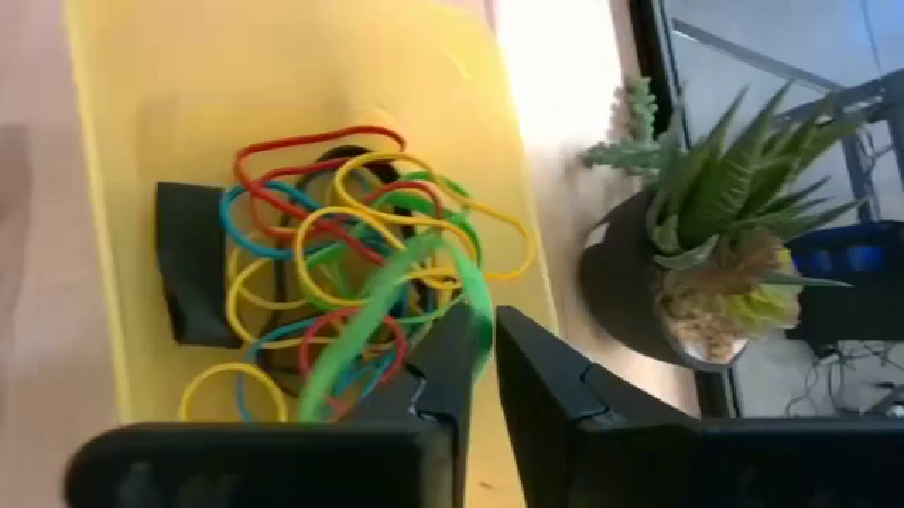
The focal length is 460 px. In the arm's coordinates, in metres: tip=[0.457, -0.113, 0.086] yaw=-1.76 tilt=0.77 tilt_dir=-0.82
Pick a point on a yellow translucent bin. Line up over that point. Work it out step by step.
Yellow translucent bin: pixel (212, 76)
Where the gripper would land: (391, 338)
Offset right in the picture ≈ -0.066 m
Offset up in the picture ≈ 0.097 m
Picture right, in the arm's axes = (cos(yaw), sin(yaw)) = (cos(-1.76), sin(-1.76)) = (-0.188, -0.982)
Picture up, in the arm's axes = (-sin(yaw), cos(yaw)) = (0.982, -0.188)
Move = offset right × picture right + offset up × picture up = -0.066 × (-0.188, -0.982) + 0.097 × (0.982, -0.188) = (0.108, 0.047) m
New position = tip + move = (0.457, -0.113) + (0.108, 0.047) = (0.565, -0.066) m
Distance to move = √(0.108² + 0.047²) = 0.118 m
Already lined up (within 0.02 m)? 0.118 ≥ 0.02, so no
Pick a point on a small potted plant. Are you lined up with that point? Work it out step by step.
Small potted plant: pixel (692, 282)
Where the gripper would land: (391, 338)
Offset right in the picture ≈ 0.121 m
Offset up in the picture ≈ 0.025 m
Picture right, in the arm's axes = (cos(yaw), sin(yaw)) = (cos(-1.76), sin(-1.76)) = (-0.188, -0.982)
Picture up, in the arm's axes = (-sin(yaw), cos(yaw)) = (0.982, -0.188)
Move = offset right × picture right + offset up × picture up = 0.121 × (-0.188, -0.982) + 0.025 × (0.982, -0.188) = (0.002, -0.124) m
New position = tip + move = (0.457, -0.113) + (0.002, -0.124) = (0.459, -0.237) m
Distance to move = √(0.002² + (-0.124)²) = 0.124 m
Lined up (within 0.02 m)? 0.124 ≥ 0.02, so no
